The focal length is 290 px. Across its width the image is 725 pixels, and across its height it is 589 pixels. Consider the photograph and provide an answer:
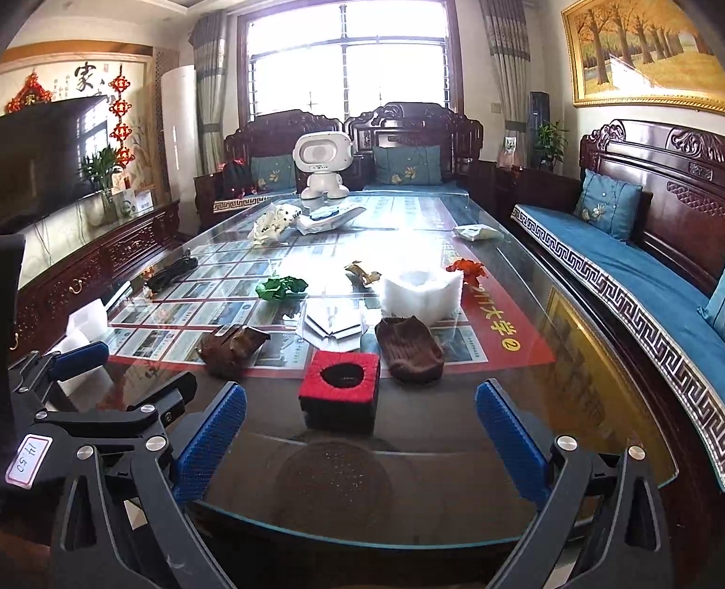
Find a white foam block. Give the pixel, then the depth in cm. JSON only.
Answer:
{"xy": [422, 292], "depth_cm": 34.3}

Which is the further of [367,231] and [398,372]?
[367,231]

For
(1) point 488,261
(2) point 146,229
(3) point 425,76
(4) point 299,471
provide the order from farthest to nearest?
(3) point 425,76 > (2) point 146,229 > (1) point 488,261 > (4) point 299,471

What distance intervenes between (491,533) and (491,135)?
8.406ft

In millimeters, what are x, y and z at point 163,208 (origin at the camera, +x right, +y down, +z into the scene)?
(-1425, -626, 1647)

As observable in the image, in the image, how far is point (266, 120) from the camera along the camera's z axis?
81.68 inches

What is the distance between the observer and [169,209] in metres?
1.72

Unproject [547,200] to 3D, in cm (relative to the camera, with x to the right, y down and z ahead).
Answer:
(112.8, -58.2, 143.6)

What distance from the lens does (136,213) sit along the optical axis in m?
1.63

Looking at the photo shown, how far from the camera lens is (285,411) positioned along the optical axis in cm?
25.3

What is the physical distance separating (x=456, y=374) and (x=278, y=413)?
0.609 ft

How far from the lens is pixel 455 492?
175mm

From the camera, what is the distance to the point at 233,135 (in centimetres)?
214.6

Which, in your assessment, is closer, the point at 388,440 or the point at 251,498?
the point at 251,498

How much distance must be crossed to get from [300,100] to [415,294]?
2.57 metres

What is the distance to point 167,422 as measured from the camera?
102 millimetres

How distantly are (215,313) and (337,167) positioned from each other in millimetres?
915

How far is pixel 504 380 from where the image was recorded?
0.27 m

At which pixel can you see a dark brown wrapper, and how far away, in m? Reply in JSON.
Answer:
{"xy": [231, 346], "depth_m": 0.295}
